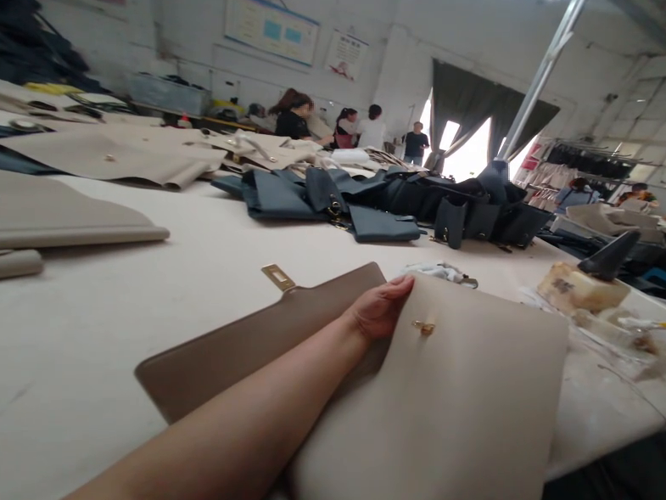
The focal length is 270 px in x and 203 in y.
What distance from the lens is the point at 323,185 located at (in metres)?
0.80

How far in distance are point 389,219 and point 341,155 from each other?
3.679 ft

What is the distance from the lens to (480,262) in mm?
641

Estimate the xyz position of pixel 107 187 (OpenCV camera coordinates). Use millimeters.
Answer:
(-525, -212, 854)

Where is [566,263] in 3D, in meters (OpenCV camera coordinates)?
(0.488, 0.045, 0.468)

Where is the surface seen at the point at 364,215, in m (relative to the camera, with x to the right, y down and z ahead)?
(0.086, -0.129, 0.768)

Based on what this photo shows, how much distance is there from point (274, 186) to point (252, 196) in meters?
0.08

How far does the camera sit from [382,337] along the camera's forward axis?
340 mm

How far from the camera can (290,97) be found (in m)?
2.44

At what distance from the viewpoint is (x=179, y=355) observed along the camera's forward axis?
11.25 inches

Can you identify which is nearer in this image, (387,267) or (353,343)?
(353,343)

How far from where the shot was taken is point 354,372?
324 mm

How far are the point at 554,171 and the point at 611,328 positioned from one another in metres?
6.36

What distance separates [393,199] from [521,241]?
483 mm

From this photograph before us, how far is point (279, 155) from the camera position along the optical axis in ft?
3.91

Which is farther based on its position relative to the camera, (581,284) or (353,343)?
(581,284)

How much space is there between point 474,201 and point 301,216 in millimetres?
494

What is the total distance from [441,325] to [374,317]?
93 mm

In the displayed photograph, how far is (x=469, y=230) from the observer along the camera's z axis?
768 millimetres

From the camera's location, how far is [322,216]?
0.78m
